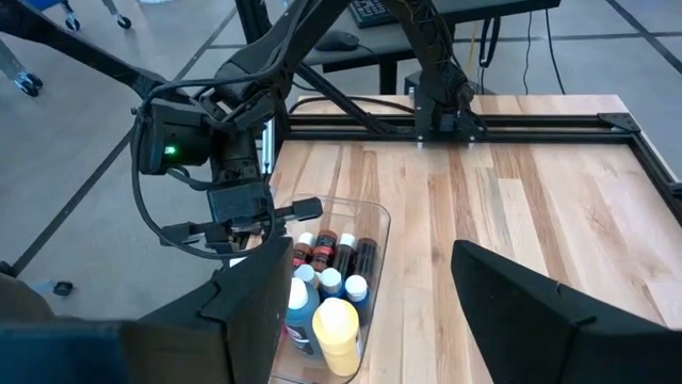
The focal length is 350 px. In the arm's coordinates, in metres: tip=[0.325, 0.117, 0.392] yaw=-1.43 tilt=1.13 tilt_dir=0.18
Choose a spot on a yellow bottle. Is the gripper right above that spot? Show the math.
Yellow bottle: at (335, 318)
Spot straight below the gripper: below the picture
Error right in the picture ≈ -0.038 m
Error up in the picture ≈ 0.088 m
Picture right, in the arm's axes = (cos(yaw), sin(yaw)) = (cos(-1.43), sin(-1.43)) = (0.140, -0.990)
Picture up, in the arm's axes = (-sin(yaw), cos(yaw)) = (0.990, 0.140)
Move = error right × picture right + error up × picture up = -0.038 × (0.140, -0.990) + 0.088 × (0.990, 0.140) = (0.082, 0.050) m
Target = tip + move = (0.325, 0.117) + (0.082, 0.050) = (0.407, 0.167) m
Length of the move = √(0.082² + 0.050²) = 0.096 m
Lined up (within 0.02 m)? 0.096 ≥ 0.02, so no
